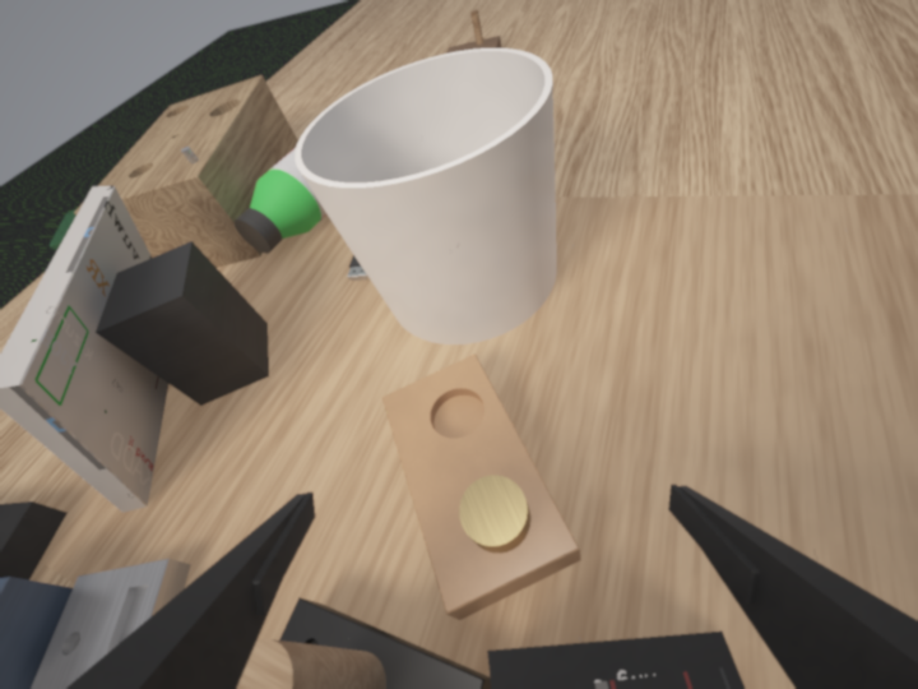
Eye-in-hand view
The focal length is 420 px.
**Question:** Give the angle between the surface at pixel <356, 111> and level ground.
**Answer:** 88 deg

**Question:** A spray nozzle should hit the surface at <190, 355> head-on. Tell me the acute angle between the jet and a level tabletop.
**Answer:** 0 deg

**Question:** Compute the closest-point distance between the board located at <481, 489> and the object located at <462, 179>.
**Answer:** 19mm

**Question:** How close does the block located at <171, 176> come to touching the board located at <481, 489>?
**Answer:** 201mm

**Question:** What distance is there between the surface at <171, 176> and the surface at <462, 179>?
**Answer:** 247mm

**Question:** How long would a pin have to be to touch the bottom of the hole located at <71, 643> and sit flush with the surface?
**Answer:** 5mm

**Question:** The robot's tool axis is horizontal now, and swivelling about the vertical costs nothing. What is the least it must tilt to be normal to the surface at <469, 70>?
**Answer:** 2 deg

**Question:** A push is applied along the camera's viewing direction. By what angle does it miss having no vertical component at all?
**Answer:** 49 deg

